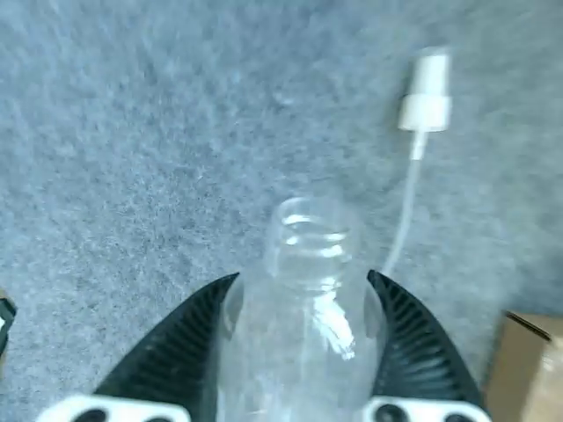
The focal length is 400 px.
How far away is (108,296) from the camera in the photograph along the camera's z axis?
0.758 feet

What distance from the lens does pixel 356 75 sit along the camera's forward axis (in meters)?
0.223

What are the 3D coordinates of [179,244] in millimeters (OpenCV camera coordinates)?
(-65, 19, 230)

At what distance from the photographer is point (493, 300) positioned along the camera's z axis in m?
0.248

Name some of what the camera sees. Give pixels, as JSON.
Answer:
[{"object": "uncapped clear bottle", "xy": [307, 232]}]

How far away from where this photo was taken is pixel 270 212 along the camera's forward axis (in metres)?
0.231

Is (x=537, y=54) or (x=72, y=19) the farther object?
(x=537, y=54)

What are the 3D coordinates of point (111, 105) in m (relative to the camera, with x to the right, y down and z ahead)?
(-0.098, -0.058, 0.216)

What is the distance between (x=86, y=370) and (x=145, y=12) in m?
0.206

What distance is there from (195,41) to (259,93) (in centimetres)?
4.3

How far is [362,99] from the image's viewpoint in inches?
8.88

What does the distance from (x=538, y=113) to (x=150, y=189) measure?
229 millimetres

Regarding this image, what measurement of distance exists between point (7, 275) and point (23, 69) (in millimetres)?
114

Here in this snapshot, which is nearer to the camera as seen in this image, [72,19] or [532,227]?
[72,19]

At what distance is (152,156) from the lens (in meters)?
0.222

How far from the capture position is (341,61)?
0.727 ft

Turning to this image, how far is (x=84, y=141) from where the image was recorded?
0.714ft
